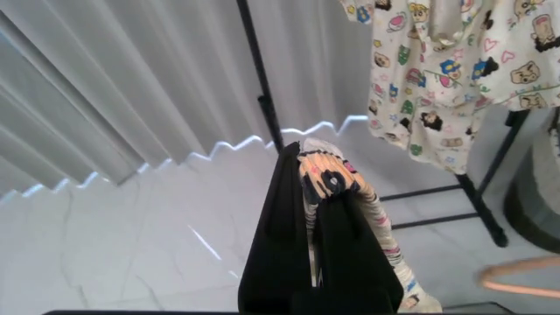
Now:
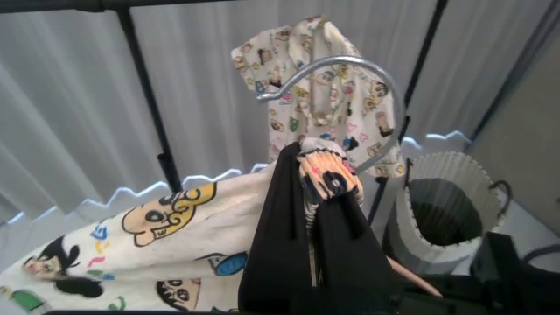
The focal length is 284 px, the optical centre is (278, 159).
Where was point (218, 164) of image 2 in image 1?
[310, 116]
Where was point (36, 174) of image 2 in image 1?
[153, 129]
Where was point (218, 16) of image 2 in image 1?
out of view
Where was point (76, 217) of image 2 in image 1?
[186, 168]
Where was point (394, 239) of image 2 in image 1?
[525, 196]
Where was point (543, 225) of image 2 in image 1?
out of view
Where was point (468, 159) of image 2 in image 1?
out of view
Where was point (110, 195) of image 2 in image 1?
[211, 149]
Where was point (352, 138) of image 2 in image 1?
[489, 60]
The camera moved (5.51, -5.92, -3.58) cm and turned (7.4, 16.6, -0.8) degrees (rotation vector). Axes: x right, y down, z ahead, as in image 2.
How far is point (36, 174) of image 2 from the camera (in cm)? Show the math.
Same point in image 1: (153, 129)
Lens distortion: small
Without the rotation = (153, 129) rotated by (-7.4, -16.6, 0.8) degrees = (38, 161)
Parallax in y = 161 - 174 = -13 px
Pixels from centre = 161 - 159 = 2 px
Depth = (focal length * move down - pixels from centre * move ahead) / parallax = (284 * (-5.92) - 2 * (-3.58)) / (-13) = (-1681.28 - (-7.16)) / (-13) = -1674.12 / (-13) = 128.8 cm
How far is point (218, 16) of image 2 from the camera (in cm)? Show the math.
Same point in image 1: out of view, so can't triangulate
Depth by eye ~ 107.0 cm
